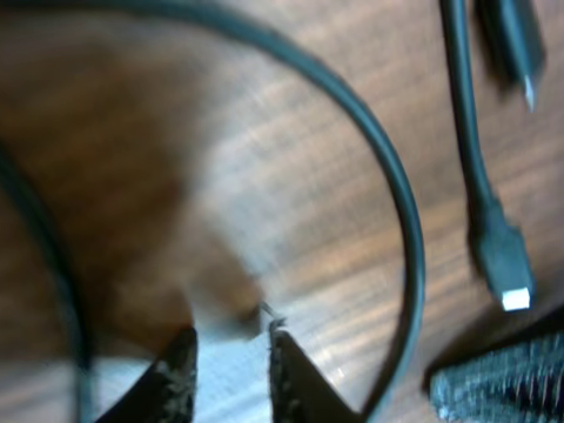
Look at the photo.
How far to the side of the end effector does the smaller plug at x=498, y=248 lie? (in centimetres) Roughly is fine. right 8
